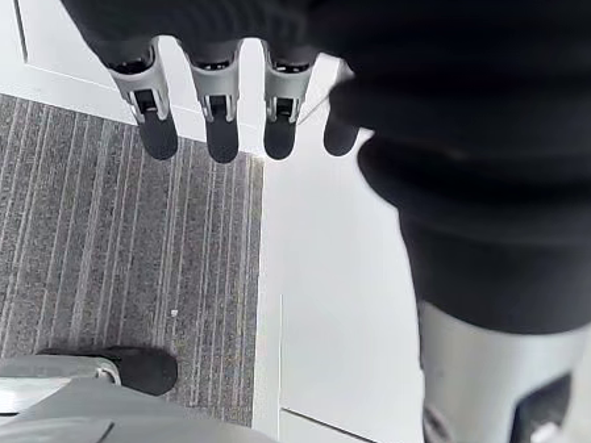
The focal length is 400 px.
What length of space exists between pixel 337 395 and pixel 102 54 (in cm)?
40.1

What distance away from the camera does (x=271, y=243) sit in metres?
0.65

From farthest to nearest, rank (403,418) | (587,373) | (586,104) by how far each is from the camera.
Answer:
(403,418), (587,373), (586,104)

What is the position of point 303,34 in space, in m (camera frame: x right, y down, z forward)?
(0.001, -0.035, 0.072)

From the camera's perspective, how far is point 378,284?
382 mm

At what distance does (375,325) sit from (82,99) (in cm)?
51.8

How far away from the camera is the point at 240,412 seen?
0.62 metres

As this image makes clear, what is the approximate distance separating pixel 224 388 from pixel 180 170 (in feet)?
1.16

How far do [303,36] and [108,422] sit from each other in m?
0.18

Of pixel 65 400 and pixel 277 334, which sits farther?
pixel 277 334

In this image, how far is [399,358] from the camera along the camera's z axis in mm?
344

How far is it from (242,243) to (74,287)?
26.0 centimetres

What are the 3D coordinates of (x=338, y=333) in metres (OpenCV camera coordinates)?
(0.046, 0.118, 0.434)

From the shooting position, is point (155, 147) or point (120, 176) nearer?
point (155, 147)

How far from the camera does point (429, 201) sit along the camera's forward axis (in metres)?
0.06

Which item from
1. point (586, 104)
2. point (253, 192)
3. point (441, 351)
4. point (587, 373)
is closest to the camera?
point (586, 104)

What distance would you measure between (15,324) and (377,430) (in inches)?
18.44

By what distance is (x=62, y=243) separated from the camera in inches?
21.88

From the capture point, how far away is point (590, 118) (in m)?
0.05

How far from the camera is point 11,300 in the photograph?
20.36 inches

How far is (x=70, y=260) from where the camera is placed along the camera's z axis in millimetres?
556

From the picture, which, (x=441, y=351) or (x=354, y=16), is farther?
(x=441, y=351)

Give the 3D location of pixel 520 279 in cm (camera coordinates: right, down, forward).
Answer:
(3.6, 0.9, 6.6)
